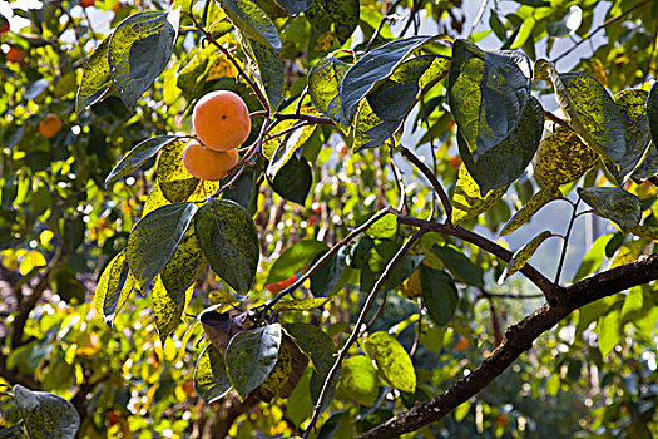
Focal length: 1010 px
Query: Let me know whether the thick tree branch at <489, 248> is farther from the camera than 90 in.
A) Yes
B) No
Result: B
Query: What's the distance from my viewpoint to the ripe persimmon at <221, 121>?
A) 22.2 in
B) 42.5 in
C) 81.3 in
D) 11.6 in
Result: B
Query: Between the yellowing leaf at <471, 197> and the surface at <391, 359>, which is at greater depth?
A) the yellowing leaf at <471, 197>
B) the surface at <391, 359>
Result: B
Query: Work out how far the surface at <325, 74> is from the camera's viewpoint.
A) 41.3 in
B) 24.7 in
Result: A
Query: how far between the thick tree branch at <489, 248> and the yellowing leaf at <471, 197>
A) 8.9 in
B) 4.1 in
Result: A
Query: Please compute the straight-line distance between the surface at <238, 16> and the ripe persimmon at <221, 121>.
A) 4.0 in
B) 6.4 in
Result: B
